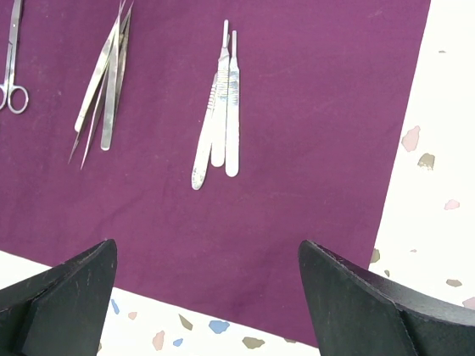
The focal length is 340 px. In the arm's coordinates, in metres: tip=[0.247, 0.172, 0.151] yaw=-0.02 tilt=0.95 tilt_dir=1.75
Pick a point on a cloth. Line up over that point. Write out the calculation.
Cloth: pixel (326, 65)
Going straight down, the gripper lands at: (254, 236)
Gap right in the image ≈ 0.061 m
Gap up in the image ≈ 0.137 m
Image right, in the arm's axes = (cos(yaw), sin(yaw)) = (cos(-0.02), sin(-0.02)) = (1.000, -0.020)
Image up, in the arm's axes = (-sin(yaw), cos(yaw)) = (0.020, 1.000)
Move = gap right · image right + gap up · image up = 0.061 · (1.000, -0.020) + 0.137 · (0.020, 1.000) = (0.064, 0.136) m
Target = tip + move = (0.247, 0.172) + (0.064, 0.136) = (0.311, 0.308) m
Length of the move = √(0.064² + 0.136²) = 0.150 m
Lined up to begin with (within 0.02 m)? 0.150 ≥ 0.02, so no
